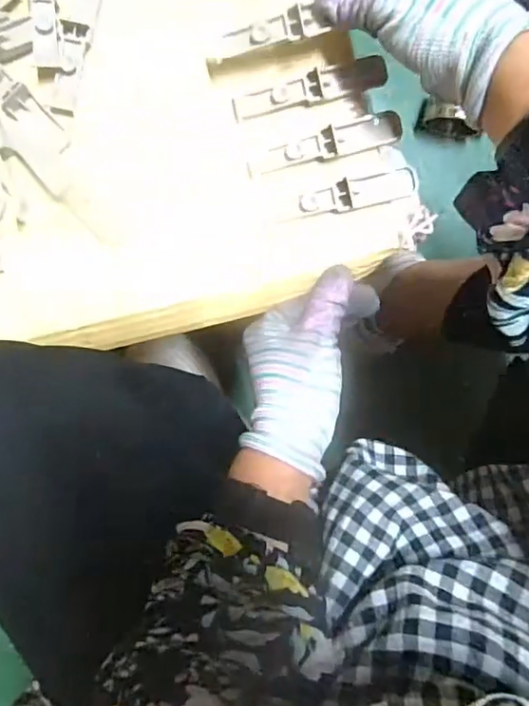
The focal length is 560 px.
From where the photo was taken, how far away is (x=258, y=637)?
0.307 m

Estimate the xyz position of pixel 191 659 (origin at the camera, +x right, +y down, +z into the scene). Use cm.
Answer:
(-3.8, 15.0, 29.2)

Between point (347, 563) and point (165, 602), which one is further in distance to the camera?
point (347, 563)

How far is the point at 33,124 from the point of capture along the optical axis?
1.177 feet

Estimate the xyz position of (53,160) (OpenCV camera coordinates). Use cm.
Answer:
(-14.3, -13.0, 35.9)

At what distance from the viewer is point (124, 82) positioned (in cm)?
36.6

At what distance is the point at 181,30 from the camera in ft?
1.183

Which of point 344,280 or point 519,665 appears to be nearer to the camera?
point 519,665

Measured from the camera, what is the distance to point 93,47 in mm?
358

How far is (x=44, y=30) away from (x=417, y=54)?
0.240m

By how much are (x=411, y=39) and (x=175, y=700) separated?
0.352 metres

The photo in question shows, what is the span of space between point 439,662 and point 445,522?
9.7cm

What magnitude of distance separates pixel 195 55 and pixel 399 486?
1.051 ft

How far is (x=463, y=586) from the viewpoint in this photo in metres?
0.350

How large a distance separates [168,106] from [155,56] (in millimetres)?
36

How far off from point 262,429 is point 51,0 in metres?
0.314

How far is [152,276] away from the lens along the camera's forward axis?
1.258 feet

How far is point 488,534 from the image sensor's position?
1.246 ft

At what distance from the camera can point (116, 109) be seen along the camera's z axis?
1.203 ft

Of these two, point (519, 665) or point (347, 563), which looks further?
point (347, 563)

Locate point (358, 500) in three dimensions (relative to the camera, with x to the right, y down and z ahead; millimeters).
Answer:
(61, 97, 396)
